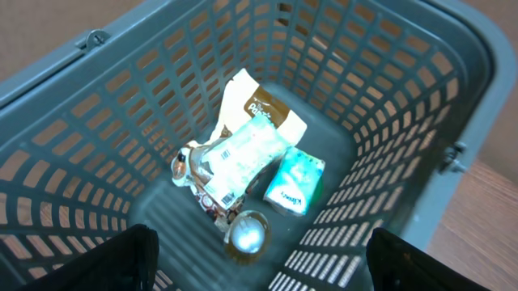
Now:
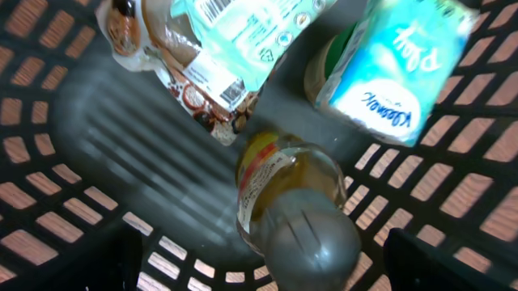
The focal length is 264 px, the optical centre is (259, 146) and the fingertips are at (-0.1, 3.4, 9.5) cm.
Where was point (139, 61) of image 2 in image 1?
[183, 182]
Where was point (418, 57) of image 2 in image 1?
[301, 177]
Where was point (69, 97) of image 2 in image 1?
[139, 201]
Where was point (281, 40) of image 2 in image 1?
[252, 173]
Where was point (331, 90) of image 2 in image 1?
[266, 191]
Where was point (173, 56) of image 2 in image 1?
[200, 179]
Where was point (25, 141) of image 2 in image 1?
[118, 220]
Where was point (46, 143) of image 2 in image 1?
[124, 224]
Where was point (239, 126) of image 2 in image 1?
[230, 219]
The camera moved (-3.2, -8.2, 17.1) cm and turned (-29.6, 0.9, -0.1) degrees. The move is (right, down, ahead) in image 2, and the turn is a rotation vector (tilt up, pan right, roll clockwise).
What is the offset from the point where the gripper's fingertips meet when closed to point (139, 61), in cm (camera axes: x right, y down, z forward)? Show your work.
In image 1: (183, 182)
Lens distortion: small
Without the rotation = (183, 182) rotated by (29.6, -0.9, 0.1) degrees = (173, 40)
Parallax in x = 173 - 139 = 34 px
Pixels from centre = 173 - 259 = -86 px
Depth = (focal length * move right - pixels from centre * move ahead) / parallax = (264 * (-3.2) - (-86) * 17.1) / 34 = (-844.8 - (-1470.6)) / 34 = 625.8 / 34 = 18.4 cm
Right of the camera = (x - centre x) * depth / focal length = (139 - 259) * 18.4 / 264 = -8.4 cm
Down from the camera = (y - centre y) * depth / focal length = (61 - 146) * 18.4 / 264 = -5.9 cm
From the fingertips = (right, down, depth) - fingertips = (-8.4, -5.9, 18.4) - (-0.1, 3.4, 9.5) = (-8.3, -9.3, 8.9) cm
Would closing now pinch that exact spot? no
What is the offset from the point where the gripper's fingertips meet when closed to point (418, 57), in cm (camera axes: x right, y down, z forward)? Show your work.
In image 1: (301, 177)
Lens distortion: small
Without the rotation = (301, 177) rotated by (29.6, -0.9, 0.1) degrees = (300, 35)
Parallax in x = 300 - 418 = -118 px
Pixels from centre = 300 - 259 = 41 px
Depth = (focal length * move right - pixels from centre * move ahead) / parallax = (264 * (-3.2) - 41 * 17.1) / (-118) = (-844.8 - 701.1) / (-118) = -1545.9 / (-118) = 13.1 cm
Right of the camera = (x - centre x) * depth / focal length = (418 - 259) * 13.1 / 264 = 7.9 cm
Down from the camera = (y - centre y) * depth / focal length = (57 - 146) * 13.1 / 264 = -4.4 cm
From the fingertips = (right, down, depth) - fingertips = (7.9, -4.4, 13.1) - (-0.1, 3.4, 9.5) = (8.0, -7.8, 3.6) cm
Would closing now pinch that exact spot? no
